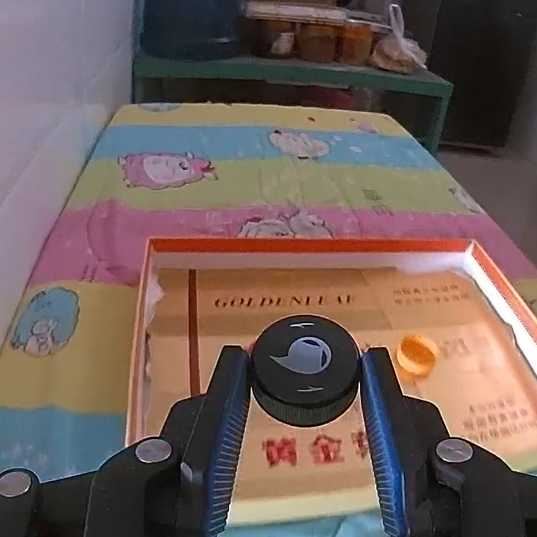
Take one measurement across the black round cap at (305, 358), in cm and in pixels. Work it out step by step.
Physical span ≈ 3.0 cm
Opposite edges: (305, 315), (305, 427)
Span in the image = 427 − 315 = 112 px
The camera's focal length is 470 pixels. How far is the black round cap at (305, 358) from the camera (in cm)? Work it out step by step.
Depth = focal length × physical span / span in the image = 470 × 3.0 / 112 = 12.6 cm
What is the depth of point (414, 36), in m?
2.112
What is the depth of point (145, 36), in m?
1.019
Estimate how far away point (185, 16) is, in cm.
100.9
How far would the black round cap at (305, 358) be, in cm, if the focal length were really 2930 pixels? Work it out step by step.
Depth = focal length × physical span / span in the image = 2930 × 3.0 / 112 = 78.5 cm
